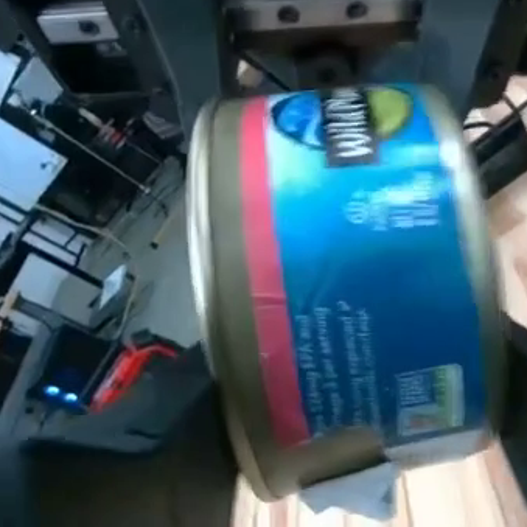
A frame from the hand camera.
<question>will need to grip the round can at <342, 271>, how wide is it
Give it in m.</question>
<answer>0.046</answer>
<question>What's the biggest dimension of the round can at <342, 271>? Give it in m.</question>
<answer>0.065</answer>
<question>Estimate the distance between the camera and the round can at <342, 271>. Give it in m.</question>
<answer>0.075</answer>
